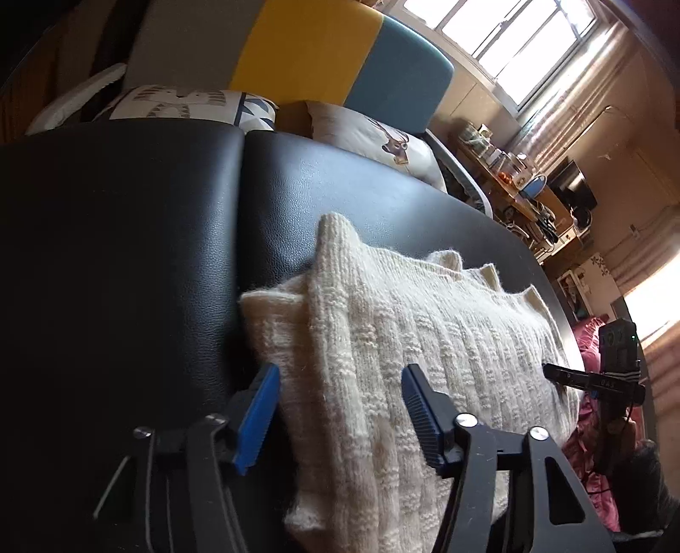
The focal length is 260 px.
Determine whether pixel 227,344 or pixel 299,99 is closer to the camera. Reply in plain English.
Of pixel 227,344 and pixel 299,99, the shallower in depth is pixel 227,344.
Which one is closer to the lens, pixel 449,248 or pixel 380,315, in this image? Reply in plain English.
Looking at pixel 449,248 and pixel 380,315, what sits nearer the lens is pixel 380,315.
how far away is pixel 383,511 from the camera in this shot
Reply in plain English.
Along the camera's viewing axis, pixel 383,511 is 95 mm out.
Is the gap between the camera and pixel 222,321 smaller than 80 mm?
no
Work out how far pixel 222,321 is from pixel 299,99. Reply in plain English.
The vector from pixel 222,321 to pixel 299,99 has a length of 815 mm.
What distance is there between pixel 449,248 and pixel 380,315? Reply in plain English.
Taking depth into account, pixel 449,248 and pixel 380,315 are 255 mm apart.
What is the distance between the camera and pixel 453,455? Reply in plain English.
In this image, the depth of pixel 453,455 is roughly 67 mm.
